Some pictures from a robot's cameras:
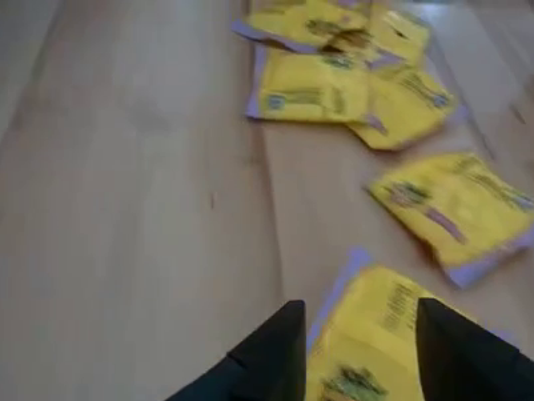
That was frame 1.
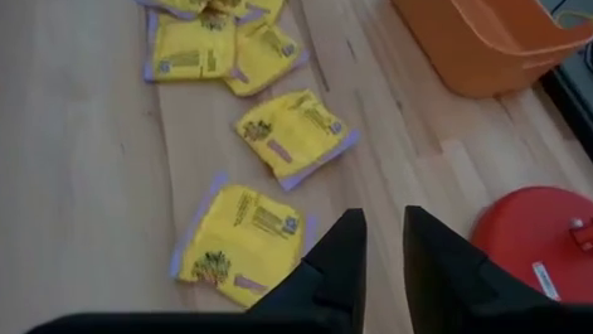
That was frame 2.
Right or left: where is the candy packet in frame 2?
left
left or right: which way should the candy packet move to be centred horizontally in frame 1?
left
